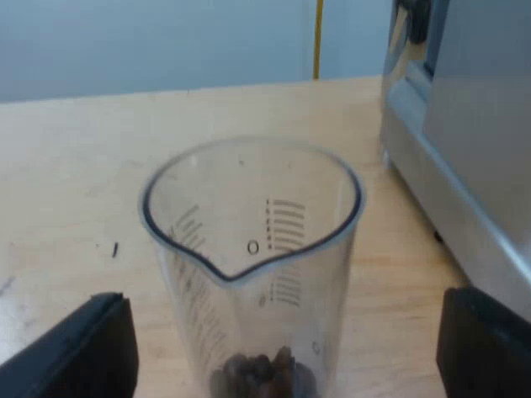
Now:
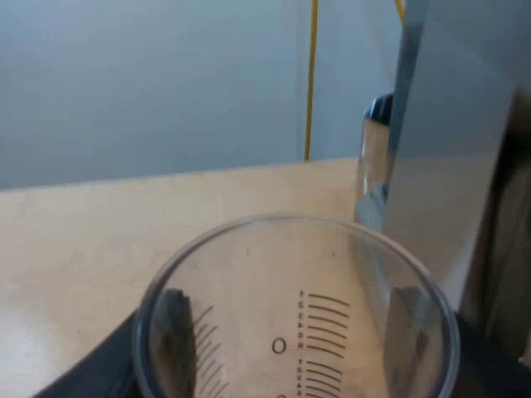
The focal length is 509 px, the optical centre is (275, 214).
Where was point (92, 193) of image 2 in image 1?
[54, 109]
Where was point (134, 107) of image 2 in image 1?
[120, 60]
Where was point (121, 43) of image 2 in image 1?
out of view
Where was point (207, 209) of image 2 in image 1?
[195, 123]
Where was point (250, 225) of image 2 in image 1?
moved
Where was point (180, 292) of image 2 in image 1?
on the gripper
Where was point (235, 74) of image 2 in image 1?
[232, 24]
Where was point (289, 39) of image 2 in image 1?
out of view
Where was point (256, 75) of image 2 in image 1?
[256, 25]
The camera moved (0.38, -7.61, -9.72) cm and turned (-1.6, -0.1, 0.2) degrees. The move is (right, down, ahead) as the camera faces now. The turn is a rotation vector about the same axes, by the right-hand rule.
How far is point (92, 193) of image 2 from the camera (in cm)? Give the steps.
Same point in image 1: (54, 109)
Lens distortion: small
Without the rotation = (54, 109) rotated by (1.6, 0.1, -0.2) degrees = (53, 95)
Shift in y = 95 − 193 = -98 px
Pixels from centre = 95 − 214 = -119 px
Depth = (focal length × move down − pixels from centre × move ahead) / shift = (509 × (-7.61) − (-119) × (-9.72)) / (-98) = (-3873.49 − 1156.68) / (-98) = -5030.17 / (-98) = 51.3 cm
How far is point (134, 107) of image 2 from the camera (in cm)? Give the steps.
Same point in image 1: (120, 60)
Lens distortion: small
Without the rotation = (120, 60) rotated by (1.6, 0.1, -0.2) degrees = (119, 45)
Shift in y = 45 − 107 = -62 px
Pixels from centre = 45 − 214 = -169 px
Depth = (focal length × move down − pixels from centre × move ahead) / shift = (509 × (-7.61) − (-169) × (-9.72)) / (-62) = (-3873.49 − 1642.68) / (-62) = -5516.17 / (-62) = 89.0 cm
